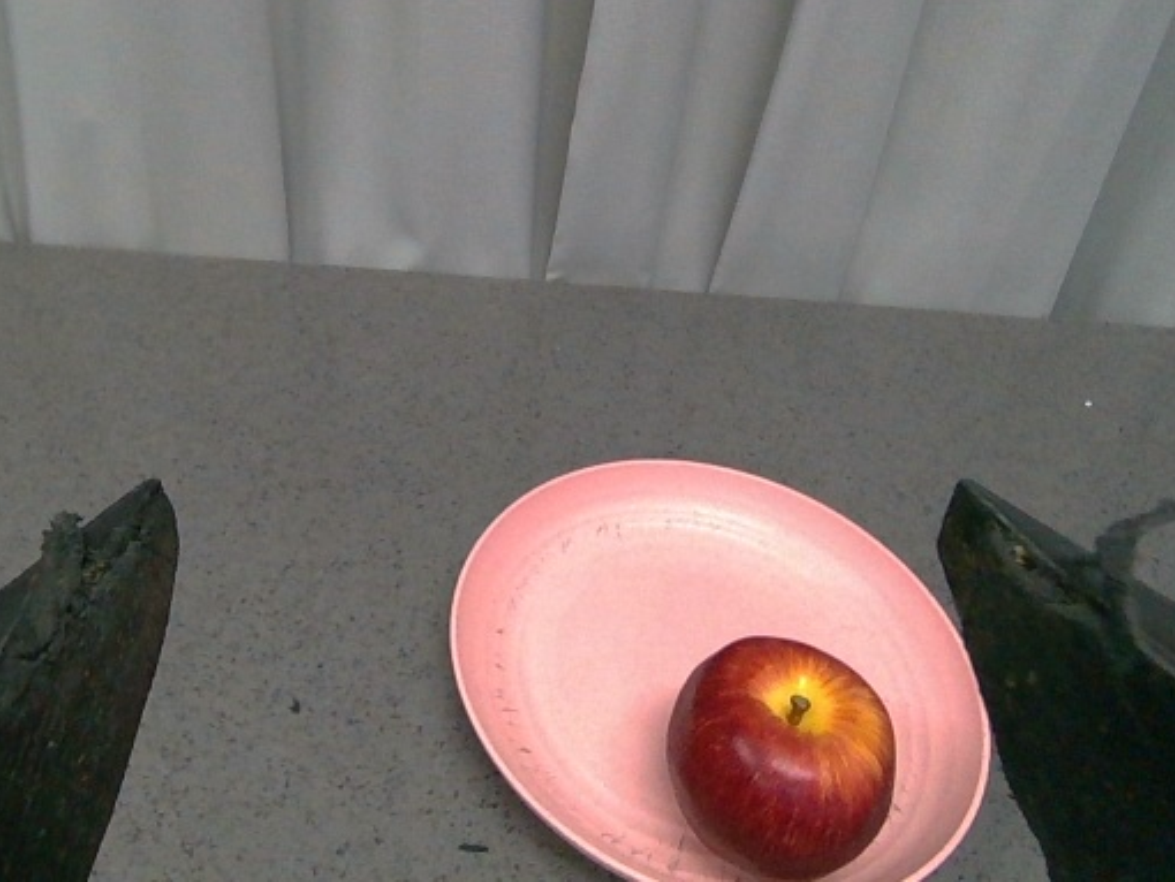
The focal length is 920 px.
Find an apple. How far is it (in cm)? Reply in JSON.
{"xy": [784, 754], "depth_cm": 30.3}
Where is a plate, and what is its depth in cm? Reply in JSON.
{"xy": [604, 606], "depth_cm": 43.8}
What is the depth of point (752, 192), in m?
0.649
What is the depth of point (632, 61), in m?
0.606
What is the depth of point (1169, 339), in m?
0.698
